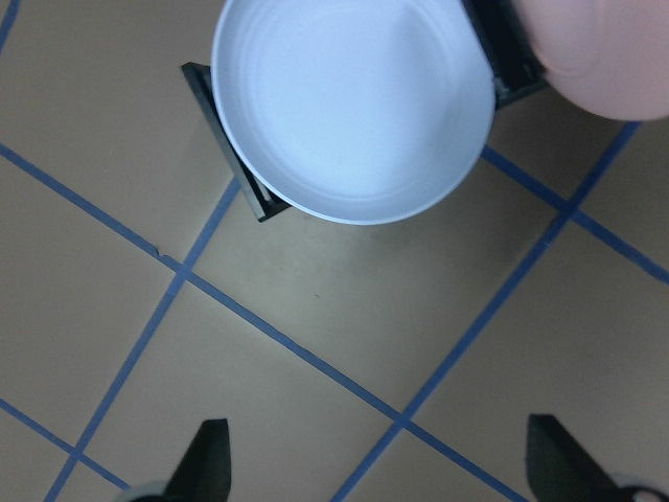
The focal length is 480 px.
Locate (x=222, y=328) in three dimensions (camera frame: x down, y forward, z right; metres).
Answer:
(0.071, 0.452, -0.107)

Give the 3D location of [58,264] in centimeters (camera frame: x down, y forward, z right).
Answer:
(1.0, 45.5, -26.3)

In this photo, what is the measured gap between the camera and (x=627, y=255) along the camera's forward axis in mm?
400

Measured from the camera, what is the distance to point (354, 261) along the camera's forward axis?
1.395 ft

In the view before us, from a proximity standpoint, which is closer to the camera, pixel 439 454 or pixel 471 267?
pixel 471 267

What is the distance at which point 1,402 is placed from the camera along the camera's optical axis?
19.50 inches

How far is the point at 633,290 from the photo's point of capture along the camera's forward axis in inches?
15.96

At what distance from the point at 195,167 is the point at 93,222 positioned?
112 millimetres

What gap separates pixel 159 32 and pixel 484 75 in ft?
0.866

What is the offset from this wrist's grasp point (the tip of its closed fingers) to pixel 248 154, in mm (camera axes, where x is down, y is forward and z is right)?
(-126, 176, -74)

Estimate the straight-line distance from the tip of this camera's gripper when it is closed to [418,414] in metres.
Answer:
0.311

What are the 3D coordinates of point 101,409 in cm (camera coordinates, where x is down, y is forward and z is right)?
(15.7, 48.5, -23.6)

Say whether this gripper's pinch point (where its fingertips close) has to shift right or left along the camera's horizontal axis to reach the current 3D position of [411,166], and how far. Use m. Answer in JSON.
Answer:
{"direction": "right", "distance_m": 0.043}

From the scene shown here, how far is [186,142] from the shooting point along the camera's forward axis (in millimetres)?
418

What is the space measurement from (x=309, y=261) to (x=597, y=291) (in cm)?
24.6

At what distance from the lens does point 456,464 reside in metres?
0.458

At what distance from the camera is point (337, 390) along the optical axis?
0.454 meters

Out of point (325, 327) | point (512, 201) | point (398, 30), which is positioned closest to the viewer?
point (398, 30)

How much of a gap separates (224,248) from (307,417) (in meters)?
0.180

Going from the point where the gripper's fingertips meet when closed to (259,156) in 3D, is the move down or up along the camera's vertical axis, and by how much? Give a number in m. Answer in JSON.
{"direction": "up", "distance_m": 0.126}

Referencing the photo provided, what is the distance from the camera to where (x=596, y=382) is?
16.78 inches

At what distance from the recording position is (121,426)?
487 millimetres

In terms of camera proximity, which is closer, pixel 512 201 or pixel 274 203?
pixel 274 203

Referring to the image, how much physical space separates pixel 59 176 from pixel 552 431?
45.0 centimetres

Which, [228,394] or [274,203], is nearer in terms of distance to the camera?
[274,203]

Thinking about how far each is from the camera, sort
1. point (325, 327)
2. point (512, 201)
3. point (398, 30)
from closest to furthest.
point (398, 30), point (512, 201), point (325, 327)

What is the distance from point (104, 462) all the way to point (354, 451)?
26.1cm
